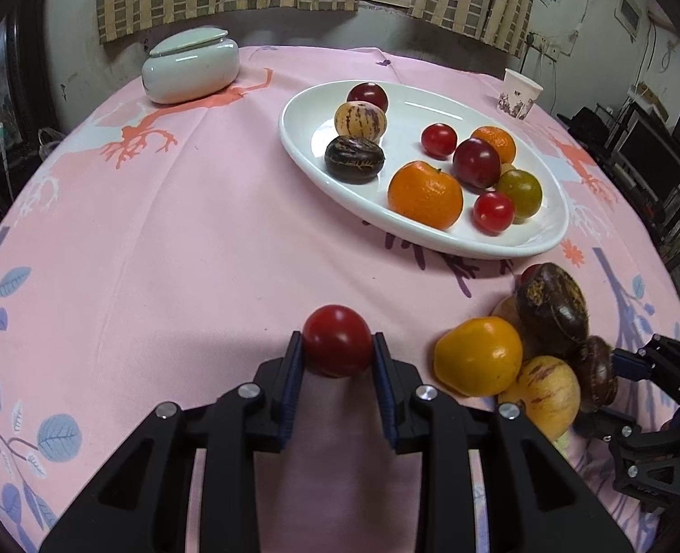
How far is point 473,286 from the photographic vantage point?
0.15 m

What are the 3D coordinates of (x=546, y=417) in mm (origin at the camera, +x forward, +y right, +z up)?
(83, 88, -61)

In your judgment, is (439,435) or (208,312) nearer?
(439,435)

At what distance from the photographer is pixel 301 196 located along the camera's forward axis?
177 millimetres

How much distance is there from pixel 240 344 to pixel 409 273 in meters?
0.10

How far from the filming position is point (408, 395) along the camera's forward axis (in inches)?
3.18

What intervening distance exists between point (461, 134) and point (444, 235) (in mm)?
208

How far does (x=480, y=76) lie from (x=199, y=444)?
75.8cm

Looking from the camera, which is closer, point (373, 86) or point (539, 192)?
point (539, 192)

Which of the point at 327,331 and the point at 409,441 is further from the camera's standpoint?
the point at 327,331

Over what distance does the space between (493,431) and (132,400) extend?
0.15m

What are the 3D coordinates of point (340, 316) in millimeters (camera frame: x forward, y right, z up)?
(111, 0, -16)

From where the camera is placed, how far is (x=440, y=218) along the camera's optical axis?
14.5cm

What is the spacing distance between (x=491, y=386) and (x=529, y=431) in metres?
0.05

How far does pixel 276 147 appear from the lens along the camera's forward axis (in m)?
0.20

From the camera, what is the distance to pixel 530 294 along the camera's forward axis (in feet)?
0.34

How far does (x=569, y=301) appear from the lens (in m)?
0.09

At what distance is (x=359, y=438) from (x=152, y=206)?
189 mm

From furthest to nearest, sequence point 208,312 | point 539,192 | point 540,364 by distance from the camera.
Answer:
point 539,192 → point 208,312 → point 540,364

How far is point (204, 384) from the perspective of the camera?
0.11 metres

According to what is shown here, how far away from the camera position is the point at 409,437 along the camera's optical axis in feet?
0.22

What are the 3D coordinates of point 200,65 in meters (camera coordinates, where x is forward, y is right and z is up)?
(0.225, -0.164, 0.247)

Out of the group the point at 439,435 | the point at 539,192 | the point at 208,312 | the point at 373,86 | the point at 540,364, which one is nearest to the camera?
the point at 439,435
